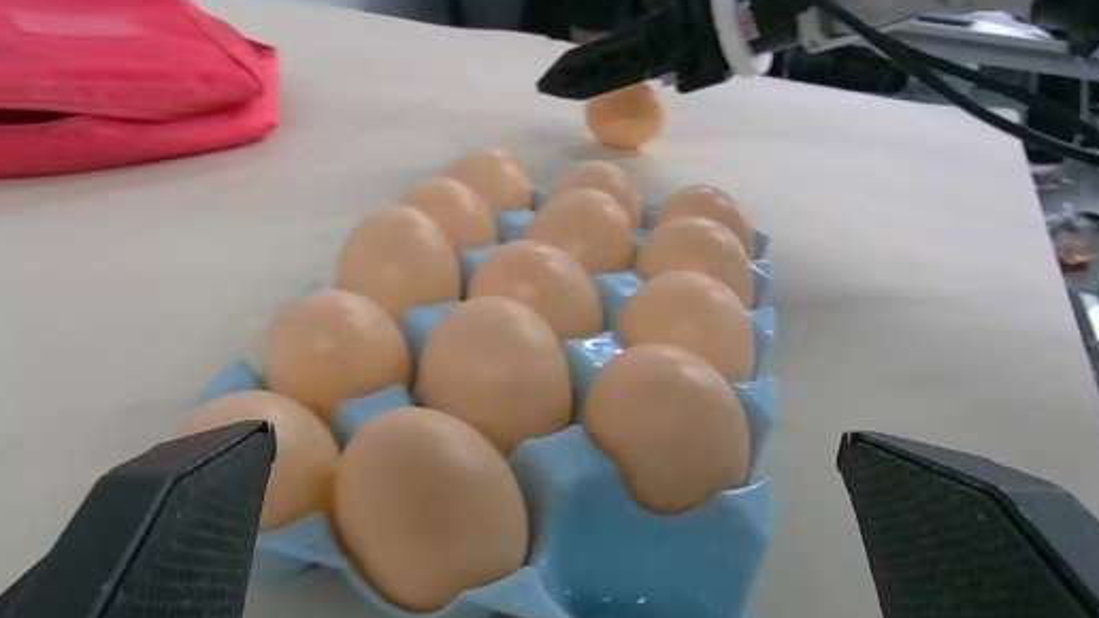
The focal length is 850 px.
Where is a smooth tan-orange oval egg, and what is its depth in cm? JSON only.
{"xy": [493, 365], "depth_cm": 18.0}
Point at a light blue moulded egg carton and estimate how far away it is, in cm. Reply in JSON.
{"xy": [644, 591], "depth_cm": 16.7}
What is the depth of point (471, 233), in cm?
25.7
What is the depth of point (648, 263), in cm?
25.3
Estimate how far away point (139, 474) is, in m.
0.07
